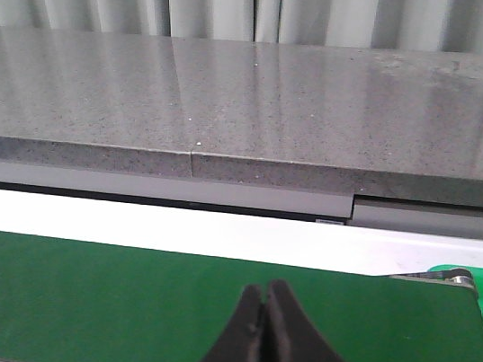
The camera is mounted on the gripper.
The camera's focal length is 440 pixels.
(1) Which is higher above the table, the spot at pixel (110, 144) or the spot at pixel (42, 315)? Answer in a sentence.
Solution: It's the spot at pixel (110, 144).
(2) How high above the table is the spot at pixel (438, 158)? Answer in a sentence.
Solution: It's 9.0 centimetres up.
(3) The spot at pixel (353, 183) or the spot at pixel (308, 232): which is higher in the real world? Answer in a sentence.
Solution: It's the spot at pixel (353, 183).
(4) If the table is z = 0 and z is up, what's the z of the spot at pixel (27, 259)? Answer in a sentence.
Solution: It's 6.8 centimetres up.
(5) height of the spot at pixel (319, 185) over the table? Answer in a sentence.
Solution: Its height is 6.1 centimetres.
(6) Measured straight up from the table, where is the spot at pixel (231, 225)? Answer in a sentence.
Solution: Its height is 0.0 centimetres.
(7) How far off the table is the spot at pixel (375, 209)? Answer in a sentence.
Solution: Its height is 2.3 centimetres.
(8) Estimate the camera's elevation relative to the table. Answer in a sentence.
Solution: It's 36.5 centimetres up.
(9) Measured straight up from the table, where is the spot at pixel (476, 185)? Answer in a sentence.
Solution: It's 8.2 centimetres up.
